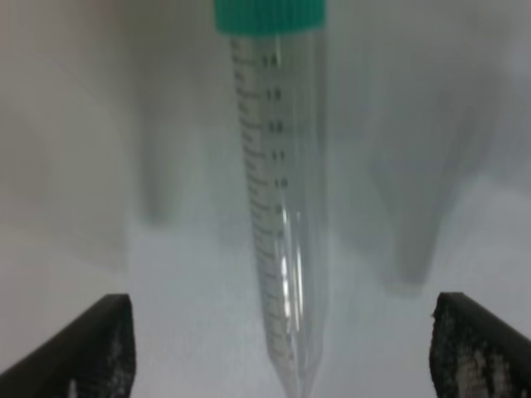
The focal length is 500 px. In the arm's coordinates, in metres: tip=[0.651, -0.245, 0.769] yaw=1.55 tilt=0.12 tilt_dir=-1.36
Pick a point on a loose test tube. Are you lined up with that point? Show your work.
Loose test tube: at (278, 233)
Going straight down, the gripper lands at: (282, 281)
Gap right in the picture ≈ -0.001 m
Gap up in the picture ≈ 0.015 m
Picture right, in the arm's axes = (cos(yaw), sin(yaw)) = (cos(1.55), sin(1.55)) = (0.021, 1.000)
Picture up, in the arm's axes = (-sin(yaw), cos(yaw)) = (-1.000, 0.021)
Move = gap right · picture right + gap up · picture up = -0.001 · (0.021, 1.000) + 0.015 · (-1.000, 0.021) = (-0.015, -0.001) m
Target = tip + move = (0.651, -0.245) + (-0.015, -0.001) = (0.636, -0.246) m
Distance to move = √((-0.015)² + (-0.001)²) = 0.015 m
Lined up (within 0.02 m)? 0.015 < 0.02, so yes
